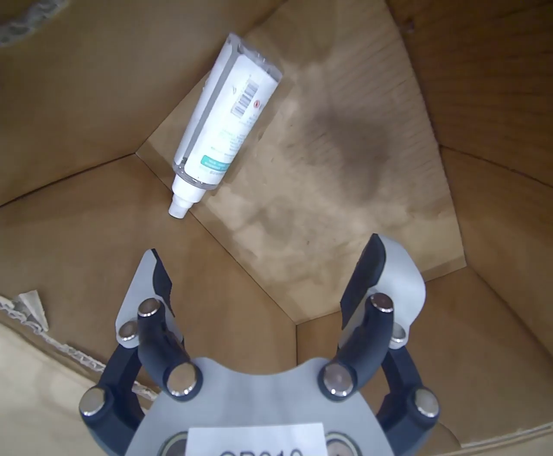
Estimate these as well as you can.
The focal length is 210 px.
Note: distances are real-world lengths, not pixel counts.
range point (x=285, y=213) to point (x=152, y=54)	6.1 inches
more distant of point (x=316, y=292) / point (x=152, y=54)	point (x=316, y=292)
straight-line distance point (x=311, y=104) to point (x=148, y=70)	4.4 inches
depth reading for point (x=285, y=213)	8.3 inches
point (x=148, y=70) z distance from camera	4.2 inches
line length point (x=293, y=74) to point (x=71, y=242)	7.5 inches
point (x=293, y=74) depth value	5.8 inches
